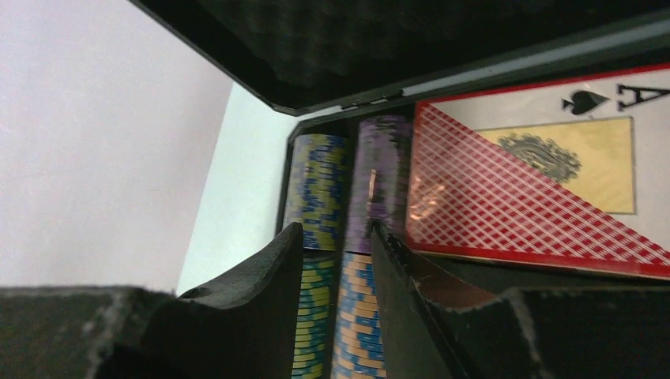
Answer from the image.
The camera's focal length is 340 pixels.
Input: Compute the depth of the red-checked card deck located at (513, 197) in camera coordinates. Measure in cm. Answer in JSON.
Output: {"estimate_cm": 12.1}
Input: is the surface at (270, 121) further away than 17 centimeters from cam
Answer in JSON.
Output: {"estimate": true}
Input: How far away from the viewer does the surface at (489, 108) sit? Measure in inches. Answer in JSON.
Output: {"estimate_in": 5.2}
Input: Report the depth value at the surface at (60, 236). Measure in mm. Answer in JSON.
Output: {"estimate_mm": 383}
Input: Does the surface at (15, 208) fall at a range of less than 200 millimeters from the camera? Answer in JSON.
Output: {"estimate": false}
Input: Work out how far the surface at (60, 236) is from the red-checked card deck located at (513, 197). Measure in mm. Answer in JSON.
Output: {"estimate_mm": 463}
